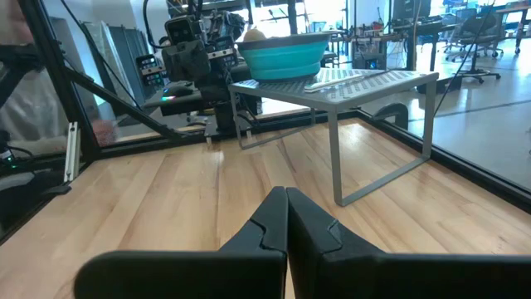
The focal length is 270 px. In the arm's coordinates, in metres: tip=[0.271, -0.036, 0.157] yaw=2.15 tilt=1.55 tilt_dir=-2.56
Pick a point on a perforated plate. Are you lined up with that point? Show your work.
Perforated plate: at (343, 95)
Where the gripper would land if lowered vertically: below the image
Offset right in the image ≈ 0.096 m
Offset up in the image ≈ 0.266 m
Image right, in the arm's axes = (cos(yaw), sin(yaw)) = (cos(2.15), sin(2.15)) = (-0.547, 0.837)
Image up, in the arm's axes = (-sin(yaw), cos(yaw)) = (-0.837, -0.547)
Move = offset right × image right + offset up × image up = 0.096 × (-0.547, 0.837) + 0.266 × (-0.837, -0.547) = (-0.275, -0.065) m
New position = tip + move = (0.271, -0.036) + (-0.275, -0.065) = (-0.004, -0.101) m
Distance to move = √((-0.275)² + (-0.065)²) = 0.283 m
Lined up (within 0.02 m)? 0.283 ≥ 0.02, so no
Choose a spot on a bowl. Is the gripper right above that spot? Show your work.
Bowl: at (283, 58)
Where the gripper would land if lowered vertically: below the image
Offset right in the image ≈ 0.029 m
Offset up in the image ≈ 0.401 m
Image right, in the arm's axes = (cos(yaw), sin(yaw)) = (cos(2.15), sin(2.15)) = (-0.547, 0.837)
Image up, in the arm's axes = (-sin(yaw), cos(yaw)) = (-0.837, -0.547)
Move = offset right × image right + offset up × image up = 0.029 × (-0.547, 0.837) + 0.401 × (-0.837, -0.547) = (-0.352, -0.195) m
New position = tip + move = (0.271, -0.036) + (-0.352, -0.195) = (-0.081, -0.231) m
Distance to move = √((-0.352)² + (-0.195)²) = 0.402 m
Lined up (within 0.02 m)? 0.402 ≥ 0.02, so no
